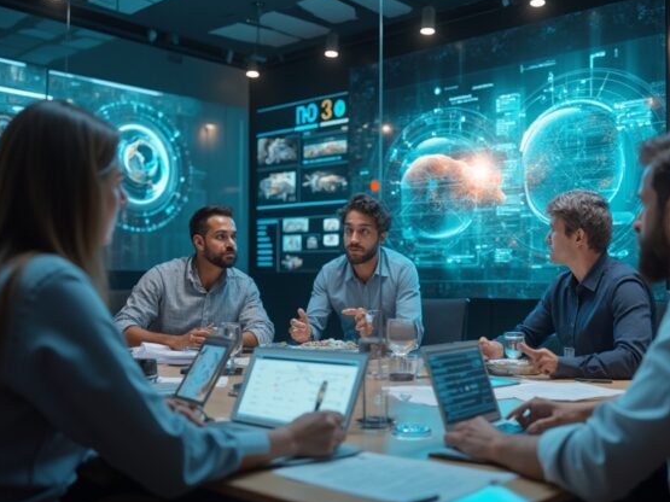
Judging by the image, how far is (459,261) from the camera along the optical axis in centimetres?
494

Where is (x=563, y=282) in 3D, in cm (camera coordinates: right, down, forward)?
(97, 14, 295)

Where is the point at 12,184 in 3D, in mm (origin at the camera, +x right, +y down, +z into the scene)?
(-553, -115, 1234)

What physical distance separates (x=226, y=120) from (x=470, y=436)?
543cm

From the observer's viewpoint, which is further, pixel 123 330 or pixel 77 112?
pixel 123 330

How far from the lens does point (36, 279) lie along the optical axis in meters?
1.14

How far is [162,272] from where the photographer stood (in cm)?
370

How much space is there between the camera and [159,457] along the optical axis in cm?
116

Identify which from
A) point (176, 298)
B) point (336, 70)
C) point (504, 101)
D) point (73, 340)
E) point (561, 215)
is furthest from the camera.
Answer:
point (336, 70)

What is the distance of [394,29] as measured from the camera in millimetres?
5421

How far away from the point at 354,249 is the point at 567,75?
5.99 feet

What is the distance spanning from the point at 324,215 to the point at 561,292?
3.14 metres

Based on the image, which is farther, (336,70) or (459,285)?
(336,70)

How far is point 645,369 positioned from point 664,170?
424 millimetres

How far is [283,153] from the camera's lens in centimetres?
621

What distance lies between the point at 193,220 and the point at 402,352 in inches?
82.3

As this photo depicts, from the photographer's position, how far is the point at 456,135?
4983mm

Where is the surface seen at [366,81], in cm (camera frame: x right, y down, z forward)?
(25, -134, 559)

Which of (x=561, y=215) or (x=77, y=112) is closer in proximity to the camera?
(x=77, y=112)

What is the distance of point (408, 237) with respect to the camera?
5209 millimetres

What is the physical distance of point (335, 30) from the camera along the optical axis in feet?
18.4

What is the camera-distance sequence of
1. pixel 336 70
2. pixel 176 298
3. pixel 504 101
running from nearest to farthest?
pixel 176 298 → pixel 504 101 → pixel 336 70

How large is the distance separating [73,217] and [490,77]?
13.2 feet
